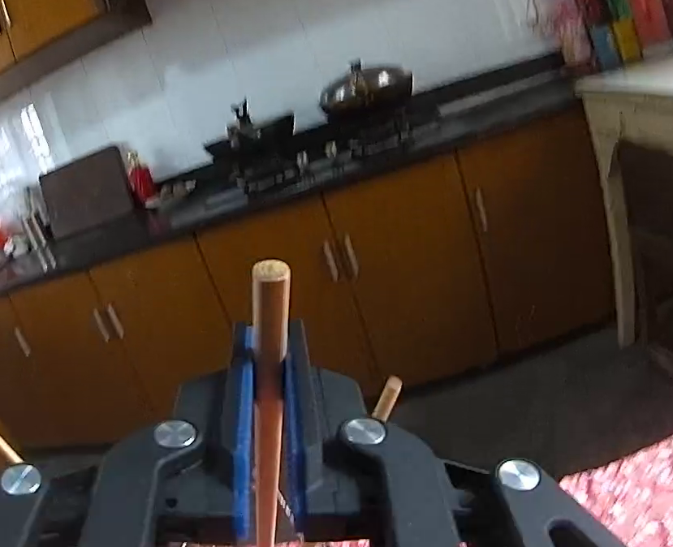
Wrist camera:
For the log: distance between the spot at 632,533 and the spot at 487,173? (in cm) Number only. 110.9
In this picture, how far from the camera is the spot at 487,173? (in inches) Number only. 50.7
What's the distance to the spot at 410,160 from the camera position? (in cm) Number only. 127.8
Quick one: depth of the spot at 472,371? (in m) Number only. 1.536
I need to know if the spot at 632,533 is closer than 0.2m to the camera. no
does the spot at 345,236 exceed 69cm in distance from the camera yes
